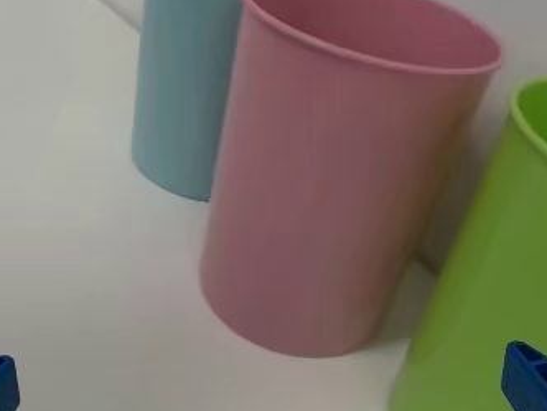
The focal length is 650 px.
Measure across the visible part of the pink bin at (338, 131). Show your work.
Actual span ≈ 14.4 cm
Opposite edges: (219, 149), (442, 181)
Span in pixels = √((442 - 219)² + (181 - 149)²) = 225 px
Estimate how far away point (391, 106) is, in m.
0.344
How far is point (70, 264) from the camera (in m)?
0.481
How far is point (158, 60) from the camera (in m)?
0.531
